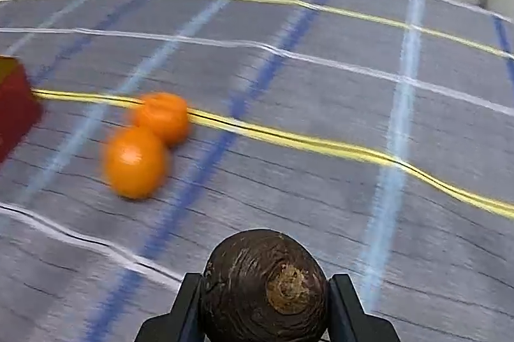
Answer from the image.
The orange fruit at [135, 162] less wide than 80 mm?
Yes.
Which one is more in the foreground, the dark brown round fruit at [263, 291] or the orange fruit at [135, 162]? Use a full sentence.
Of the orange fruit at [135, 162] and the dark brown round fruit at [263, 291], the one nearer the lens is the dark brown round fruit.
